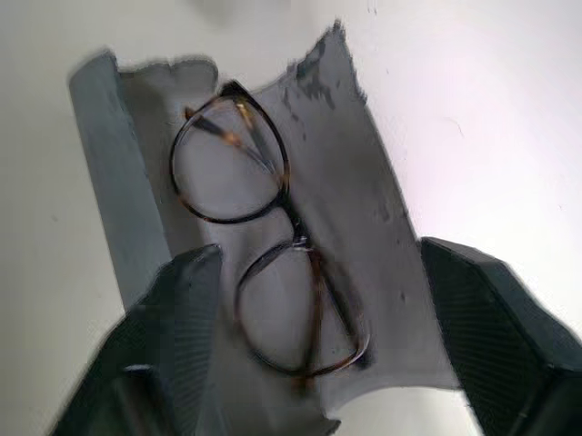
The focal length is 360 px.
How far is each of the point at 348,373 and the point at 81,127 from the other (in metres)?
0.14

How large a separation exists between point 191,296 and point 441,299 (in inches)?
2.46

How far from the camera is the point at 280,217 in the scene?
0.17m

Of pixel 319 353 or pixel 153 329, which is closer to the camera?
pixel 153 329

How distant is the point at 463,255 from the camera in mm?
82

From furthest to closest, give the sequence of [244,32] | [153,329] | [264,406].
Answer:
[244,32] → [264,406] → [153,329]

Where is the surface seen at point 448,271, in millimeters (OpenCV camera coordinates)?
(40, 13, 88)

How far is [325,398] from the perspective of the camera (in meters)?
0.15

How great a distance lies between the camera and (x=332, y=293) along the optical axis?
16.5 centimetres

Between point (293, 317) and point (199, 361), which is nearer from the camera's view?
point (199, 361)

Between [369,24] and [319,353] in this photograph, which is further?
[369,24]

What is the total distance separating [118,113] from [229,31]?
0.09 m

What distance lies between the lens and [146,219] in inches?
4.42

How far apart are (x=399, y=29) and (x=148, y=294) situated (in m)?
0.23

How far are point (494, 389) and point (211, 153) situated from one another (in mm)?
134

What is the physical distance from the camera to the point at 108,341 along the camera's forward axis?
2.47 inches

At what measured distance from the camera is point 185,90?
16.2cm

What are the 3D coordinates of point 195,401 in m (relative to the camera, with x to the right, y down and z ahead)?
(-0.018, 0.038, 0.073)

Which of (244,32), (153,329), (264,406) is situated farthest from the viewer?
(244,32)

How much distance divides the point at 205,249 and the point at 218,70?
112 mm

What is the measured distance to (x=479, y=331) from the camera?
73mm

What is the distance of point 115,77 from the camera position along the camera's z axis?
0.12 m

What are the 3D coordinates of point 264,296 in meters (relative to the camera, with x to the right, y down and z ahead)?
(-0.009, 0.034, 0.154)
